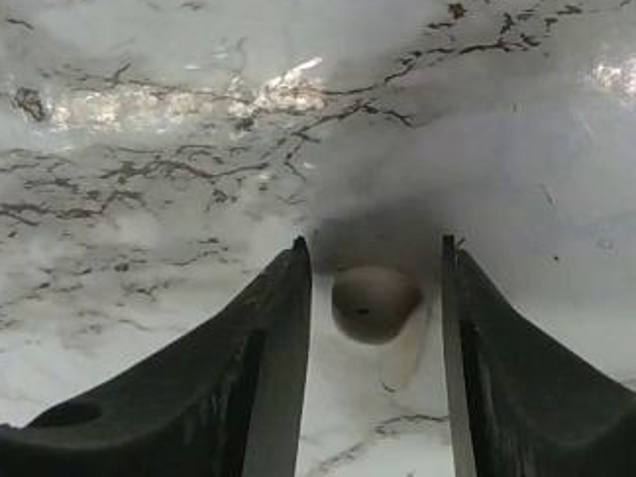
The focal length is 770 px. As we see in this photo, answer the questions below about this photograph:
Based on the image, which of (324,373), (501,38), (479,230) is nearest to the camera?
(501,38)

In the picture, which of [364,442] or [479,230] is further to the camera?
[364,442]

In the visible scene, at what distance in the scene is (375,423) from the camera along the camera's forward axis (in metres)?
0.177

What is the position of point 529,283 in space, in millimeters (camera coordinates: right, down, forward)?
(42, 9, 150)

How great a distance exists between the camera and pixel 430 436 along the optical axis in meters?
0.176

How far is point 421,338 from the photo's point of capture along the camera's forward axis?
6.40 inches

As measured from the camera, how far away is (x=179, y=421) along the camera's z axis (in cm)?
7.5

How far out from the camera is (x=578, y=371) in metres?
0.087

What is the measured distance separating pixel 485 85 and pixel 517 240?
32 mm

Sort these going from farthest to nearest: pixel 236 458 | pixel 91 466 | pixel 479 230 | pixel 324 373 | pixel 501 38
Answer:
pixel 324 373 > pixel 479 230 > pixel 501 38 > pixel 236 458 > pixel 91 466

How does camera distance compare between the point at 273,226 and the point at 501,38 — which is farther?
the point at 273,226

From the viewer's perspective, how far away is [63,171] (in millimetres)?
159

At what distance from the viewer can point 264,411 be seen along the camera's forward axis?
102mm

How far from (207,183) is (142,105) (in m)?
0.019

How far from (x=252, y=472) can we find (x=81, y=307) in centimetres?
9.2

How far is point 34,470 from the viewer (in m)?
0.047

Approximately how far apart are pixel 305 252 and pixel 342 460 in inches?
2.34

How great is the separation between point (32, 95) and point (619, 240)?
115mm

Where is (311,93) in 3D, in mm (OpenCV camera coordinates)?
(-1, -26, 139)

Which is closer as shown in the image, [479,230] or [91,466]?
[91,466]

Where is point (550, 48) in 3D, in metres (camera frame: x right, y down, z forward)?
(0.040, -0.032, 0.126)

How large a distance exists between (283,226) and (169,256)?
0.026 m

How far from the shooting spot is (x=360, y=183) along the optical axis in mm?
147
